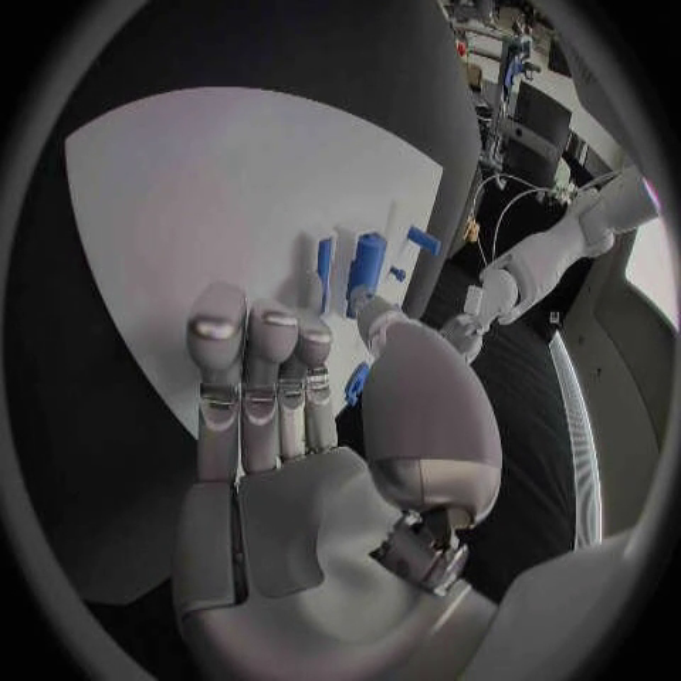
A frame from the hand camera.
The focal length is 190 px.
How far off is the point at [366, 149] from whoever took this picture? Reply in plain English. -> Roughly 11.6 cm from the viewpoint.
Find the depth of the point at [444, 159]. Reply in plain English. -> 22.5 cm.
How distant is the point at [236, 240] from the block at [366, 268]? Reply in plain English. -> It's about 9.5 cm.
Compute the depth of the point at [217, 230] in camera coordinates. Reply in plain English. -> That's 7.6 cm.
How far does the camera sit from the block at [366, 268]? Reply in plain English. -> Its depth is about 14.3 cm.
